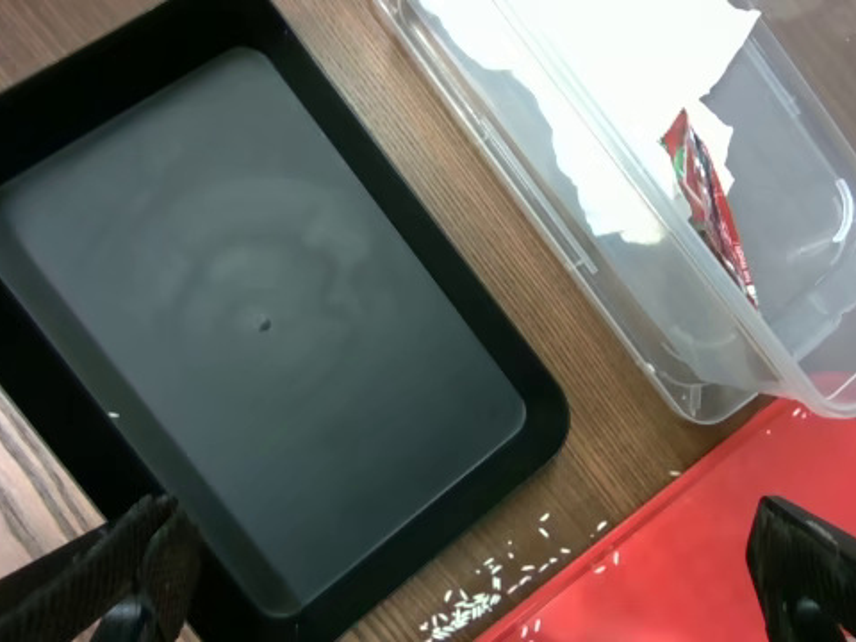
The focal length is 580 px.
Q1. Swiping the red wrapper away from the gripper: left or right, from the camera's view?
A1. right

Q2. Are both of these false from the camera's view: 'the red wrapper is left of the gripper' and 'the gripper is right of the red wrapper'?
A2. yes

